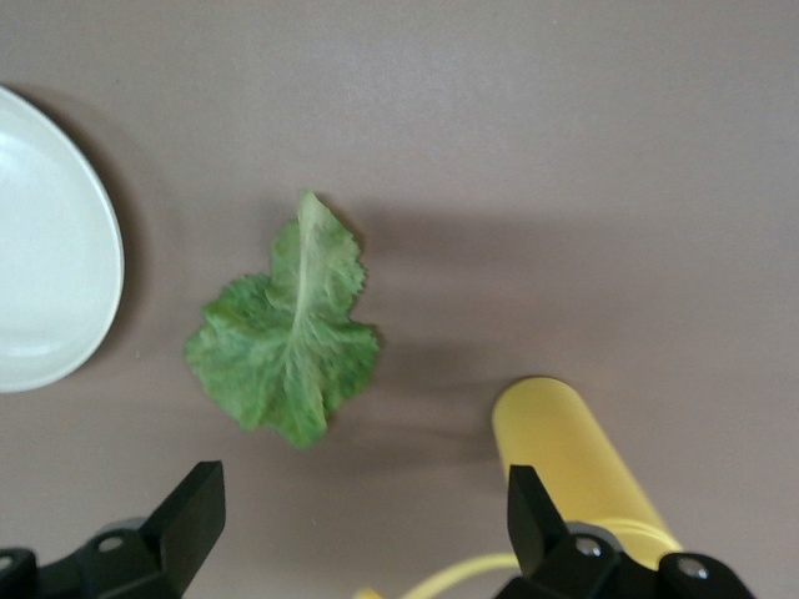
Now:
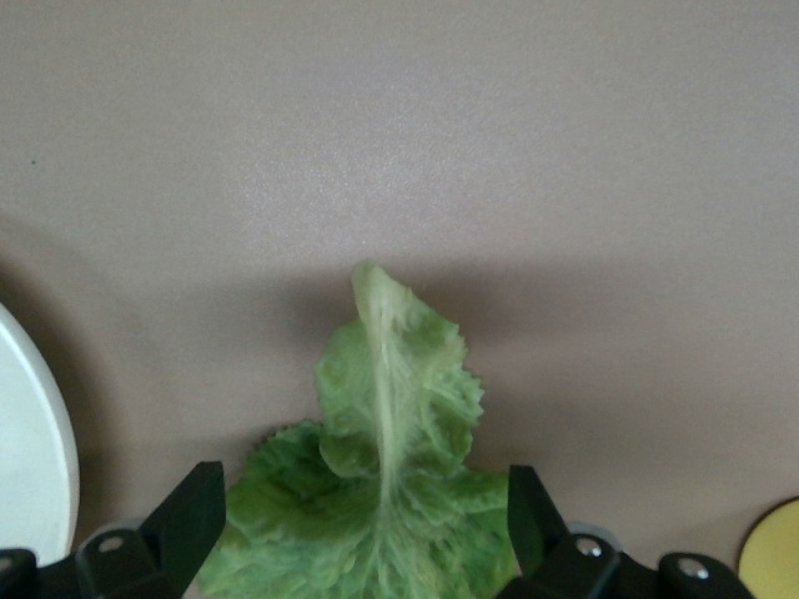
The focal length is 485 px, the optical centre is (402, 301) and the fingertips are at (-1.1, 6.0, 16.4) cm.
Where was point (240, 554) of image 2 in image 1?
[210, 339]
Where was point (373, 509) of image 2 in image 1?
[289, 329]
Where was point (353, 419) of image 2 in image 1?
[287, 277]
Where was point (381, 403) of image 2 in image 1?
[301, 269]
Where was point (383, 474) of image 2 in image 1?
[297, 310]
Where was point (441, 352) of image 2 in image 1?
[341, 248]
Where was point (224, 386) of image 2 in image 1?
[215, 243]
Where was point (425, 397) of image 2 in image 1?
[328, 271]
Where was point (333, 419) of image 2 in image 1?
[276, 275]
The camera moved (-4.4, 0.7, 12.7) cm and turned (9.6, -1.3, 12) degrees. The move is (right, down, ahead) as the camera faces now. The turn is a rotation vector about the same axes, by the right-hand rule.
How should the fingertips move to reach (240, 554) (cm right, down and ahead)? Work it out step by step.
Same point in image 1: (210, 339)
Lens distortion: small
Corrected for the turn = (210, 339) rotated by (-9.6, 1.3, -12) degrees = (237, 461)
Parallax in y = 461 - 554 = -93 px
Pixels from centre = 461 - 301 = 160 px
Depth = (focal length × move down - pixels from centre × move ahead) / parallax = (485 × 0.7 - 160 × 12.7) / (-93) = (339.5 - 2032) / (-93) = -1692.5 / (-93) = 18.2 cm
Right of the camera ≈ -6.2 cm
Down from the camera ≈ 9.6 cm
Offset = (right, down, depth) - fingertips = (-6.2, 9.6, 18.2) - (-1.1, 6.0, 16.4) = (-5.1, 3.6, 1.8) cm
Between the fingers? no
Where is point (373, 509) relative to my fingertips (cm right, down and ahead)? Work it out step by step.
Same point in image 1: (289, 329)
Lens distortion: small
Corrected for the turn = (289, 329) rotated by (-9.6, 1.3, -12) degrees = (315, 434)
Parallax in y = 434 - 509 = -75 px
Pixels from centre = 434 - 301 = 133 px
Depth = (focal length × move down - pixels from centre × move ahead) / parallax = (485 × 0.7 - 133 × 12.7) / (-75) = (339.5 - 1689.1) / (-75) = -1349.6 / (-75) = 18.0 cm
Right of the camera = (x - centre x) × depth / focal length = (373 - 402) × 18.0 / 485 = -1.1 cm
Down from the camera = (y - centre y) × depth / focal length = (509 - 301) × 18.0 / 485 = 7.7 cm
Offset = (right, down, depth) - fingertips = (-1.1, 7.7, 18.0) - (-1.1, 6.0, 16.4) = (0.0, 1.7, 1.6) cm
Between the fingers? no
